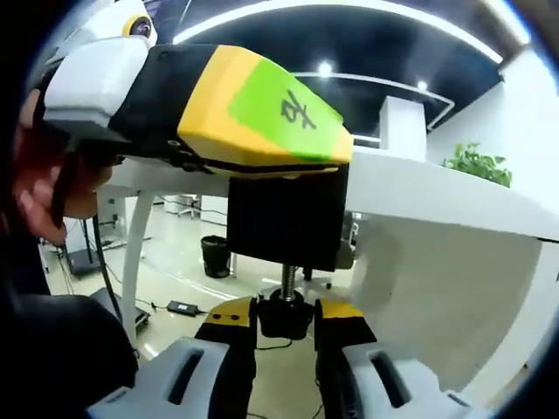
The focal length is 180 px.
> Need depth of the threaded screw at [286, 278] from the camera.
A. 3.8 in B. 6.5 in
A
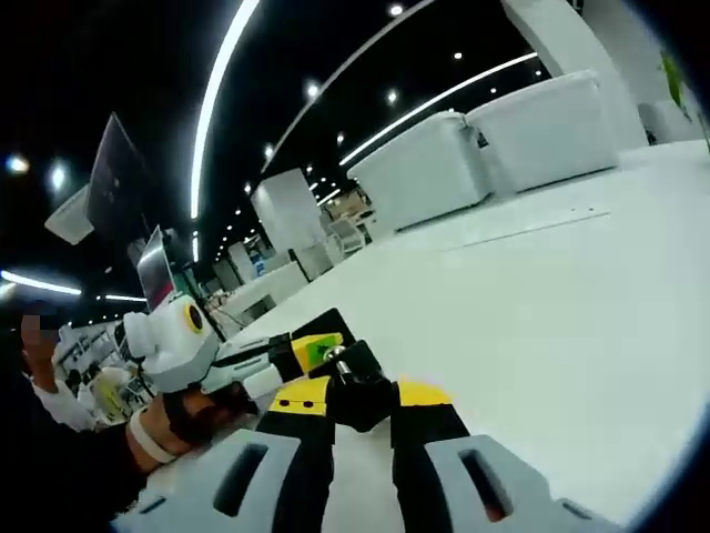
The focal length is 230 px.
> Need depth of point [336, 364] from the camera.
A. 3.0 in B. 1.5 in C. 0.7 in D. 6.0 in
D
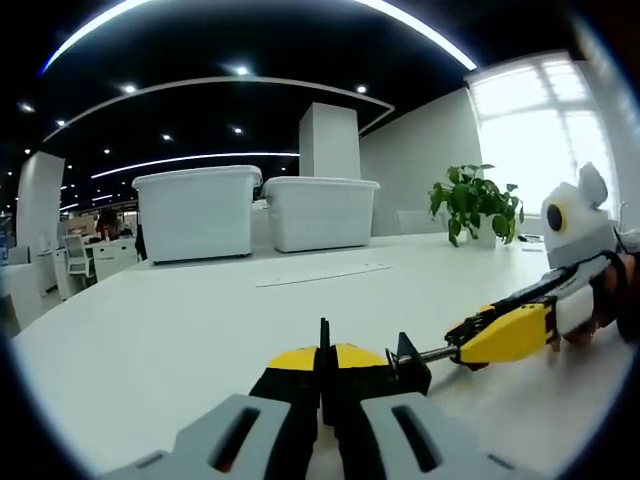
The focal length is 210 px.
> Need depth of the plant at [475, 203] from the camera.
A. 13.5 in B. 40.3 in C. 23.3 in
C
